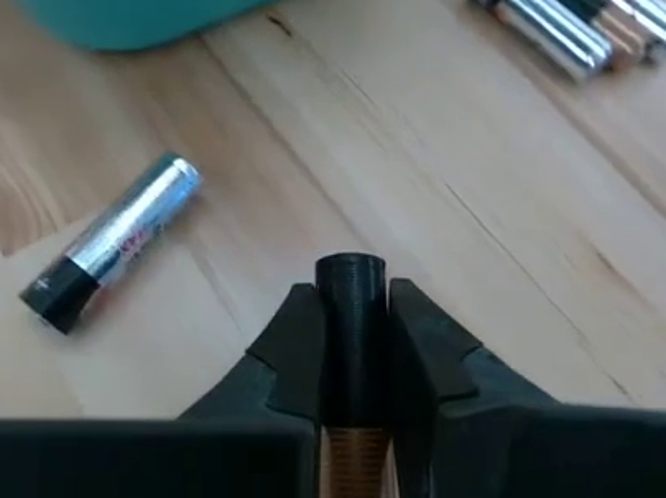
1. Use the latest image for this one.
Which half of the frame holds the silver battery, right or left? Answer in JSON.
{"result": "left"}
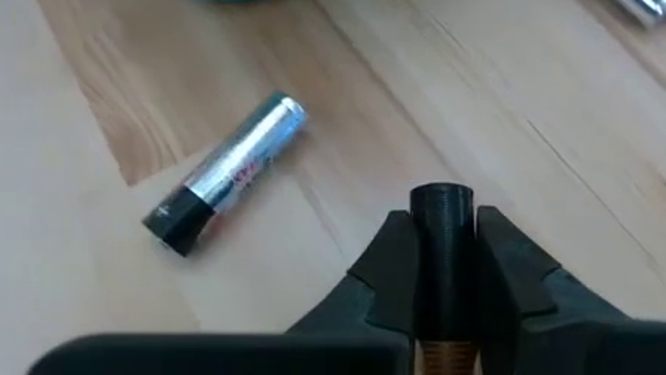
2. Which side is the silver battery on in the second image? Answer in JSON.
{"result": "left"}
